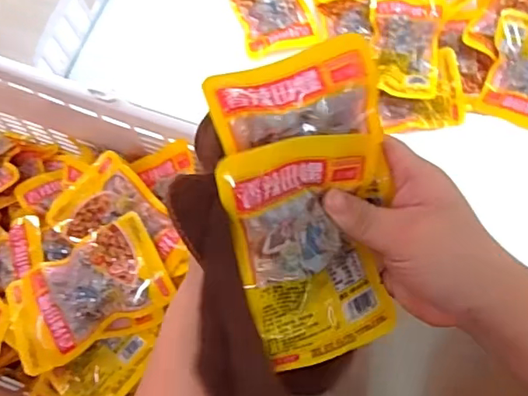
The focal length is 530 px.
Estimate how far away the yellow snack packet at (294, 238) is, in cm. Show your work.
Edges: (292, 139), (348, 353)
Real size ≈ 11.6 cm
Apparent size = √((348 − 292)² + (353 − 139)²) = 221 px
Distance from the camera = focal length × real size / apparent size = 530 × 11.6 / 221 = 27.8 cm
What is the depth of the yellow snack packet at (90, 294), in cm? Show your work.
Edges: (11, 342), (162, 262)
Real size ≈ 14.6 cm
Apparent size = √((162 − 11)² + (342 − 262)²) = 171 px
Distance from the camera = focal length × real size / apparent size = 530 × 14.6 / 171 = 45.3 cm
